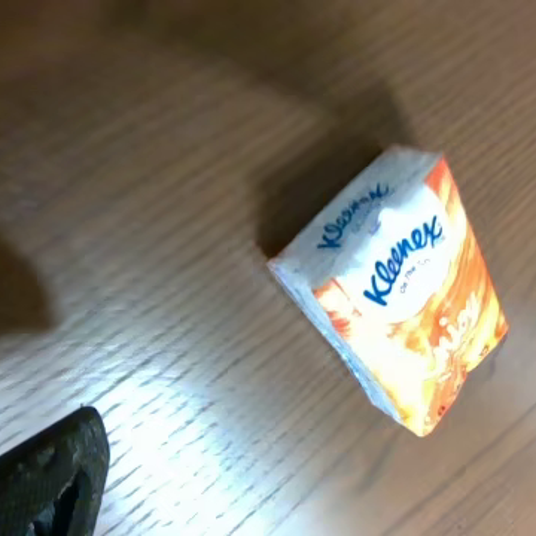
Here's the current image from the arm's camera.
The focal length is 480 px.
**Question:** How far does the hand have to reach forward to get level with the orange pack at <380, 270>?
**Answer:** Approximately 30 millimeters

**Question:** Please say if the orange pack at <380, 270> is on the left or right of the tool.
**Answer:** Right

